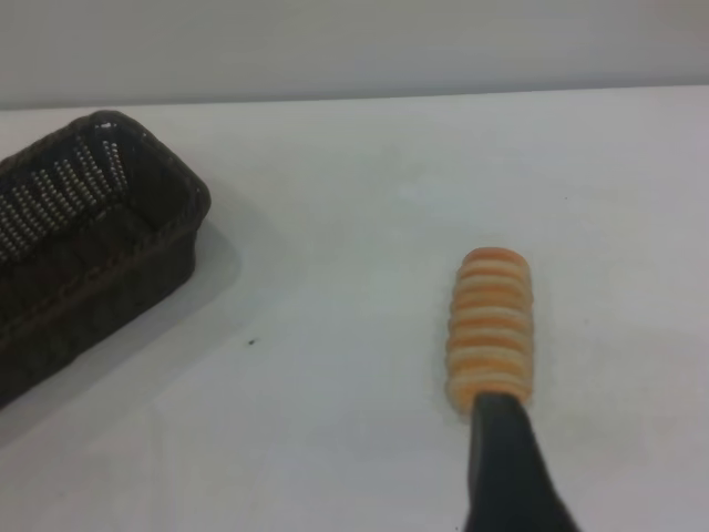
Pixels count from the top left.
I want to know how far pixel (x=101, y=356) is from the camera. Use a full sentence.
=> The range from the camera to pixel (x=101, y=356) is 57.8 cm.
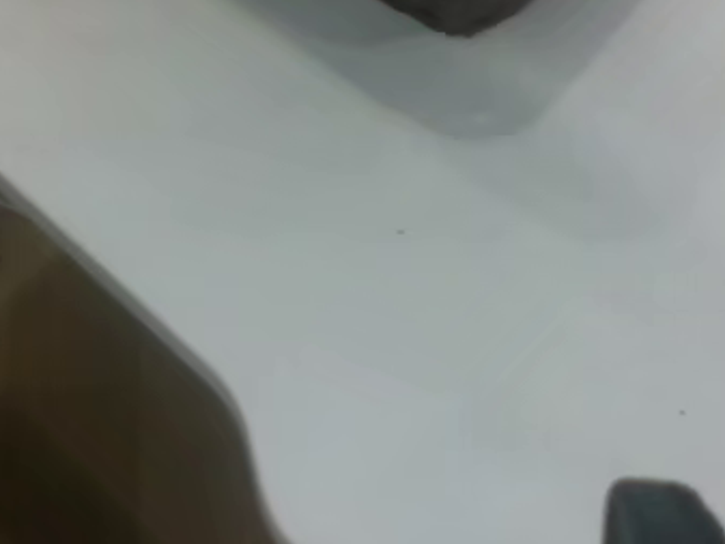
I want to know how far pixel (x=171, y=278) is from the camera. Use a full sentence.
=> The range from the camera to pixel (x=171, y=278) is 45.0 cm.
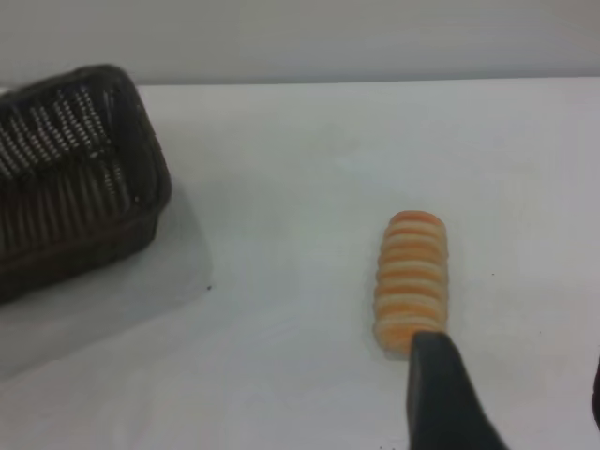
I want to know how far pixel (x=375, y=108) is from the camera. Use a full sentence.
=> The range from the camera to pixel (x=375, y=108) is 70.4 cm.
